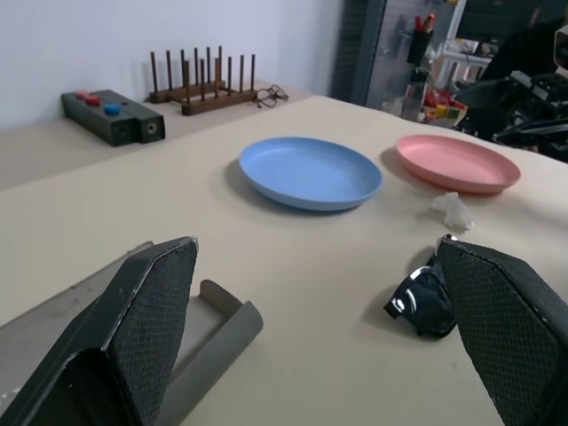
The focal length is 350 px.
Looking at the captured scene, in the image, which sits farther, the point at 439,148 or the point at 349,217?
the point at 439,148

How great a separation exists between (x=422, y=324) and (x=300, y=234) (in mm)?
147

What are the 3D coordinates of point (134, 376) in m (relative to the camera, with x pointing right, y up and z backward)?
(-0.028, -0.030, -0.064)

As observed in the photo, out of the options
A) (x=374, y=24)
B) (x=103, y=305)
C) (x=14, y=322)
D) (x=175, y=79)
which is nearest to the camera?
(x=103, y=305)

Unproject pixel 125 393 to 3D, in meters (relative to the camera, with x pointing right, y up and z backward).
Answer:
(-0.028, -0.032, -0.061)

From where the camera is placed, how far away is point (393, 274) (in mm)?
326

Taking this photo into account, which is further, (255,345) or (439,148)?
(439,148)

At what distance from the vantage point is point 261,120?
0.671 m

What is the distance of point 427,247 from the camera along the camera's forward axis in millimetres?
370

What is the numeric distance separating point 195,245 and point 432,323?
225 millimetres

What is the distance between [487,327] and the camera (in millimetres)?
78

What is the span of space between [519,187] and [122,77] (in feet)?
2.285

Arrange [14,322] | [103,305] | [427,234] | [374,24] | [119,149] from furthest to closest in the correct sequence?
[374,24] > [119,149] > [427,234] > [14,322] > [103,305]

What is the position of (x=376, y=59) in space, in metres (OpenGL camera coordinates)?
(0.303, 0.518, -1.157)

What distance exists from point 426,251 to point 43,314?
13.38 inches

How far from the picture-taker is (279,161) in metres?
0.491

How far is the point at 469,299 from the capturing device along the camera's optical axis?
0.281ft

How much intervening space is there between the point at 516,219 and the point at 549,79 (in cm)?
17.2

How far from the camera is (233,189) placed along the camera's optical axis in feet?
1.401

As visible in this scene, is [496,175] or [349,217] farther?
[496,175]

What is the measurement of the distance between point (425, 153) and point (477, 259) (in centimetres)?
56.2

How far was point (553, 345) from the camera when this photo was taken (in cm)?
6.0

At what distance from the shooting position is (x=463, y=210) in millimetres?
407
